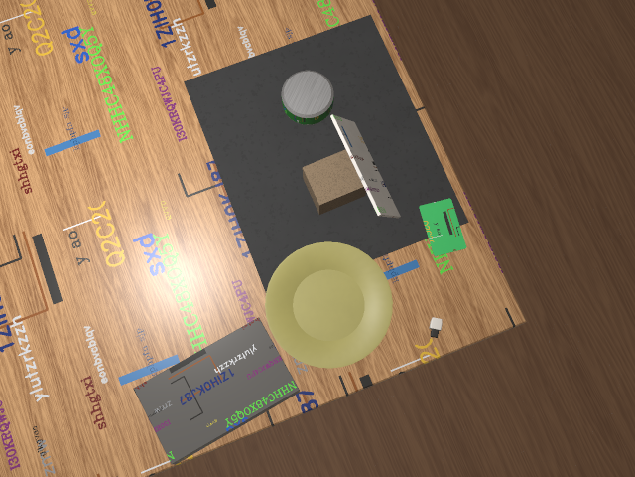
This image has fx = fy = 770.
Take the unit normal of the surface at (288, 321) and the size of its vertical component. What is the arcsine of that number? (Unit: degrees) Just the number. 71
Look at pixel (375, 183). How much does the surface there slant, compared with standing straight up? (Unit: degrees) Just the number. 32
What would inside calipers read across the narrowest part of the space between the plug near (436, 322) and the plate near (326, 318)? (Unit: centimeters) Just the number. 6.0
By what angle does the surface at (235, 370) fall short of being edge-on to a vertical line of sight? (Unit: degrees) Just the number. 90
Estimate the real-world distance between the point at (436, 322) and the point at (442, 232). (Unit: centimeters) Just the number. 14.6
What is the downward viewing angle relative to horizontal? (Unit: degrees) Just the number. 74
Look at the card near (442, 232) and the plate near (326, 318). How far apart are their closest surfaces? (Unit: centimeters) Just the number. 8.7
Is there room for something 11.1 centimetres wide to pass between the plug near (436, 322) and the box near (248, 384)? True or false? true
